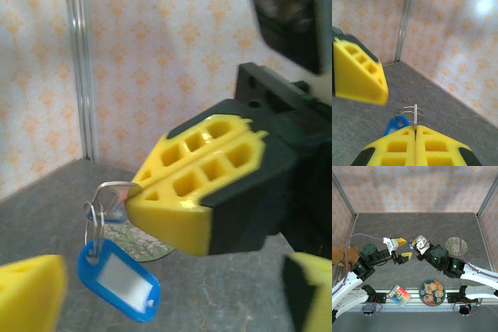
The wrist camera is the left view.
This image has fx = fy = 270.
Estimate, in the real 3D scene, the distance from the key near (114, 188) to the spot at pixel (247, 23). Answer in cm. 66.0 cm
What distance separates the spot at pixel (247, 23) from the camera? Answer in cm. 63.4 cm
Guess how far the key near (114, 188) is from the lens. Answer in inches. 4.4 in
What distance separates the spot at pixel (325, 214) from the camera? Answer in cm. 11.8 cm
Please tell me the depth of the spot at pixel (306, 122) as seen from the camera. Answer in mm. 108 mm
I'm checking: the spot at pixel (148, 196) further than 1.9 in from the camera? yep
